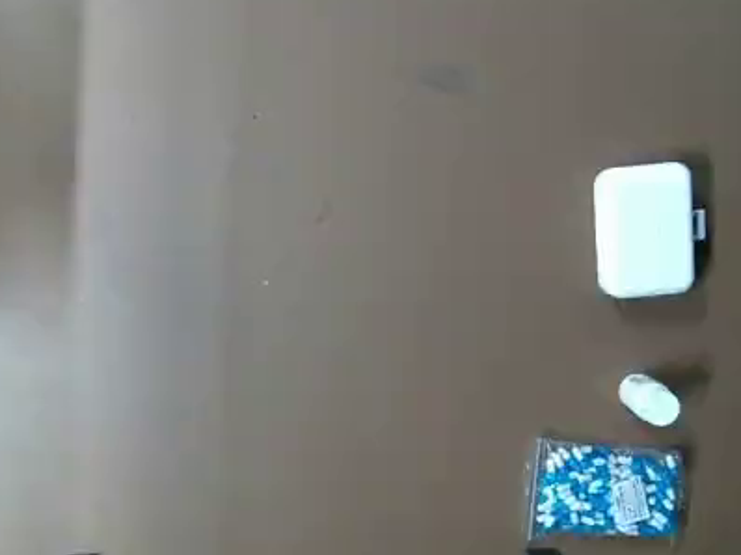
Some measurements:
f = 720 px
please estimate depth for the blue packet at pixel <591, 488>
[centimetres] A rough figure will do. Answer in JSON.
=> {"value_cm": 65}
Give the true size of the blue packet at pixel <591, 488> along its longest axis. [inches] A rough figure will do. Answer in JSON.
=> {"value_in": 5}
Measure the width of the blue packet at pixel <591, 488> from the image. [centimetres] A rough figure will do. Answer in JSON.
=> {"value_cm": 8}
